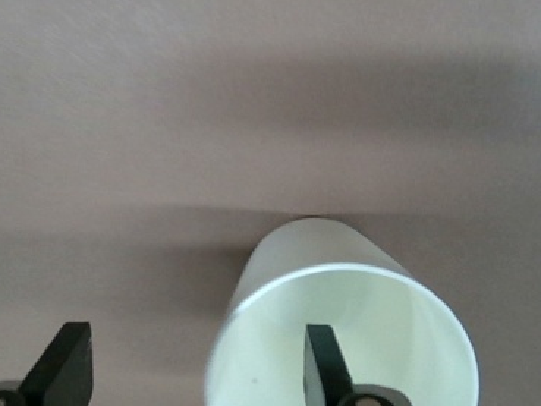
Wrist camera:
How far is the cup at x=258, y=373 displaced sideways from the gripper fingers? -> Right 2.0cm.
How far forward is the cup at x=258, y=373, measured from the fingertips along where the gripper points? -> 3.5cm.
